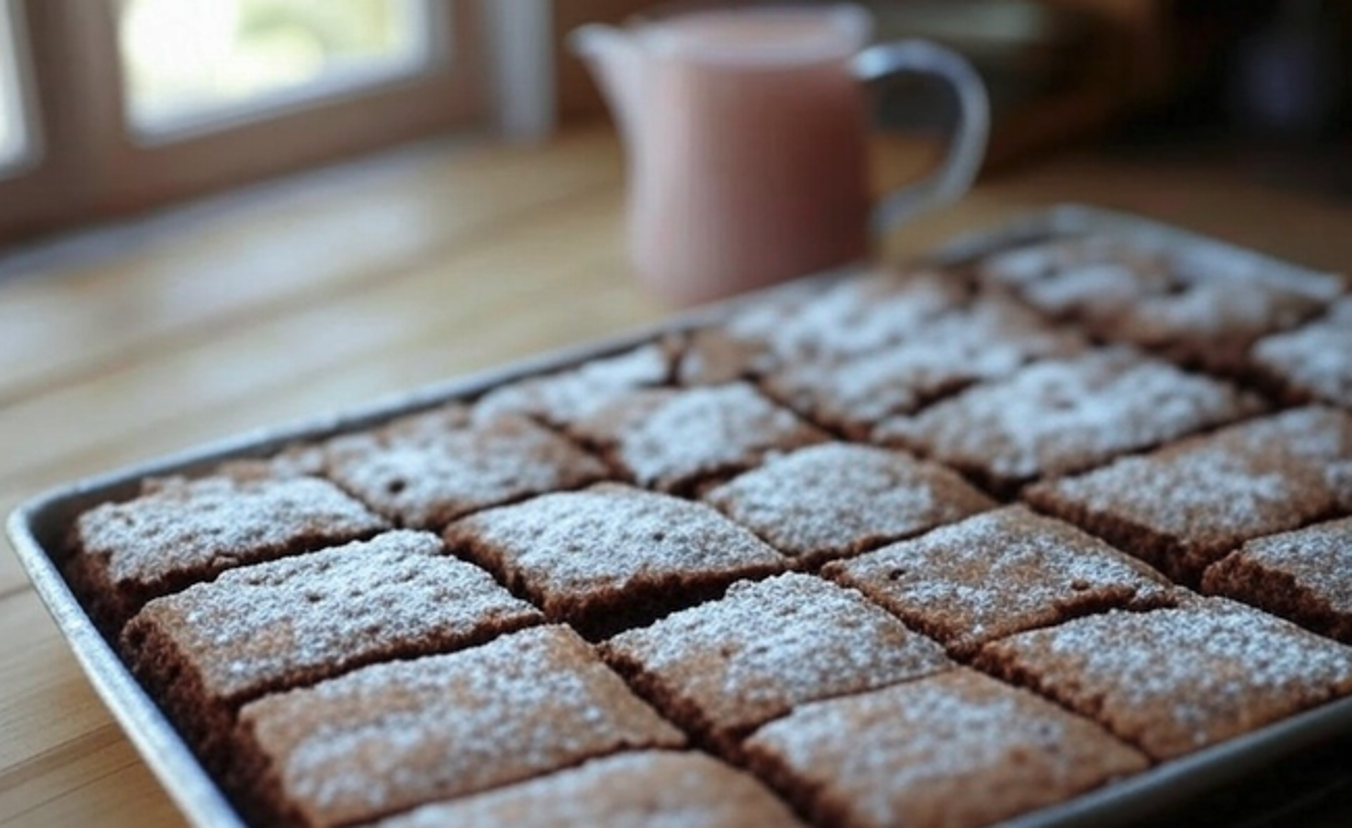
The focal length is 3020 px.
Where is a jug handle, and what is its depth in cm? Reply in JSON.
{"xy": [966, 125], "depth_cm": 120.9}
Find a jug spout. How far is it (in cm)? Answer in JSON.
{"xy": [612, 71], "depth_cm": 119.1}
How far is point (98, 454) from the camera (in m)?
1.077
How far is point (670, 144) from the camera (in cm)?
116.8
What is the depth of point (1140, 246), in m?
1.159
